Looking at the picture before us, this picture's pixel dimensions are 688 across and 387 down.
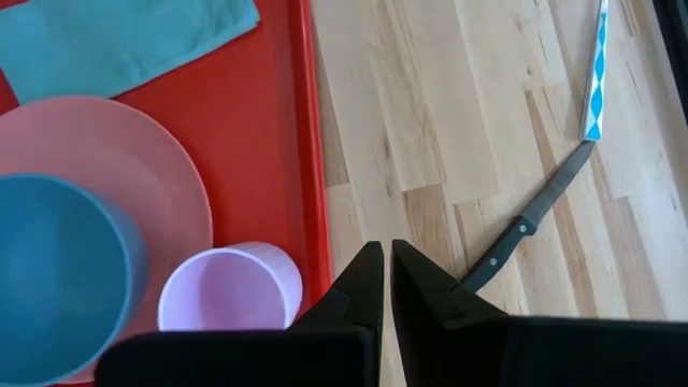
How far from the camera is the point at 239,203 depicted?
324 mm

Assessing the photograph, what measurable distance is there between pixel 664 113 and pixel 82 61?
55.2 centimetres

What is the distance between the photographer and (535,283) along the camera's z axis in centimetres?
32.0

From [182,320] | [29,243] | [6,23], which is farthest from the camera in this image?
[6,23]

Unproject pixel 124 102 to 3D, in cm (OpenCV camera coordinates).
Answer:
(-21.6, -8.7, 32.9)

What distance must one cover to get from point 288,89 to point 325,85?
35 mm

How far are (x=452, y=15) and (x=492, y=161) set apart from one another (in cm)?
14.6

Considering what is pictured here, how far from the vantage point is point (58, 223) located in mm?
305

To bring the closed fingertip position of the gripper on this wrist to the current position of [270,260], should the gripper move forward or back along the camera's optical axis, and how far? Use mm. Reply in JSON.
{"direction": "forward", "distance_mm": 158}

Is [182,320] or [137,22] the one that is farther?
[137,22]

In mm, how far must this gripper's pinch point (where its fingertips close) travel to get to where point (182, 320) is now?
214

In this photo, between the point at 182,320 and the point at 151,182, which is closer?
the point at 182,320

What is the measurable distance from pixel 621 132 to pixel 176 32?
1.411 feet

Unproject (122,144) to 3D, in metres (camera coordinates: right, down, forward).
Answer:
(-0.214, -0.046, 0.323)

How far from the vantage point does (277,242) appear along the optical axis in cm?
32.1

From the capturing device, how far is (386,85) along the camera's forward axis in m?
0.331

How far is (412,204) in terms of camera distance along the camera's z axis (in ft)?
1.068

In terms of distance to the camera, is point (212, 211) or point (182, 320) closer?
point (182, 320)

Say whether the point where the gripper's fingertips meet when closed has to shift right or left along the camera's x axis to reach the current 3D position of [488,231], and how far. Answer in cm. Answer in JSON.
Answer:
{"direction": "right", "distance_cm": 11.8}

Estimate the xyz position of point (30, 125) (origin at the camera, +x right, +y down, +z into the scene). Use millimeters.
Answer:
(-298, -64, 321)

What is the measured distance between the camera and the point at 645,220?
320 millimetres

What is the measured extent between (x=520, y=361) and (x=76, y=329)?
14.98 inches

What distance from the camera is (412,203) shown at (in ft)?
1.068

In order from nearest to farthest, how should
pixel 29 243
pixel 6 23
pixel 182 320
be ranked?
1. pixel 182 320
2. pixel 29 243
3. pixel 6 23

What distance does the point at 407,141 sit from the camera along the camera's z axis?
32.9 cm

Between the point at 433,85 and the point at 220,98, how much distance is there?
20.2 centimetres

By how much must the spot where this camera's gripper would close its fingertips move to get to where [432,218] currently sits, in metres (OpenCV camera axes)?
(0.066, 0.005, 0.215)
